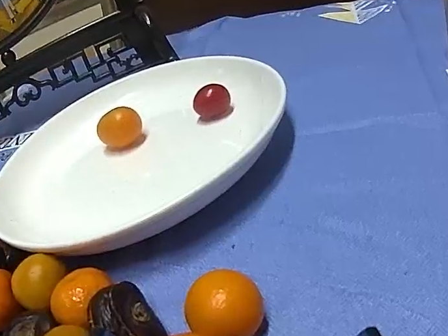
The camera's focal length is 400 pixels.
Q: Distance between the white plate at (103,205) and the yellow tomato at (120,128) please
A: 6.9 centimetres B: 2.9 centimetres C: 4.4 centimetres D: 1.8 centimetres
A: A: 6.9 centimetres
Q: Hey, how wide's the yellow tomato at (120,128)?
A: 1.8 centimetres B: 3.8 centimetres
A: B: 3.8 centimetres
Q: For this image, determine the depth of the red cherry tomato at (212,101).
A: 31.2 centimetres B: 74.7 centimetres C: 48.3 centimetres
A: A: 31.2 centimetres
